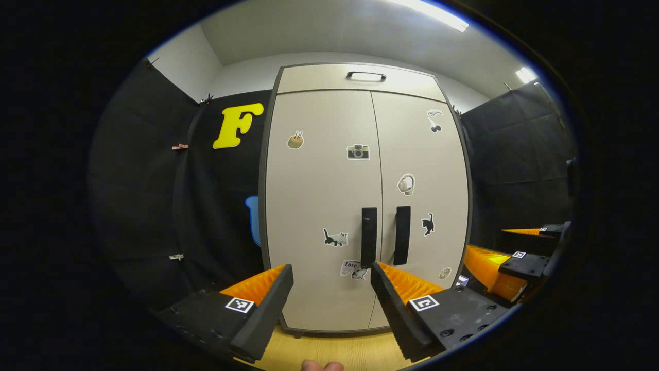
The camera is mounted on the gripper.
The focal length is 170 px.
distance from camera to the point at column 419, row 218?
I'd estimate 32.7 centimeters.
From the camera's point of view, how much farther is the point at column 300, row 268 than the point at column 260, row 302?
Just about 25.5 centimeters.
How far is the point at column 359, row 95 from me, looking through this camera?
It's roughly 36.0 centimeters from the lens.
Depth reading at the point at column 385, row 165?
About 34.1 centimeters from the camera.
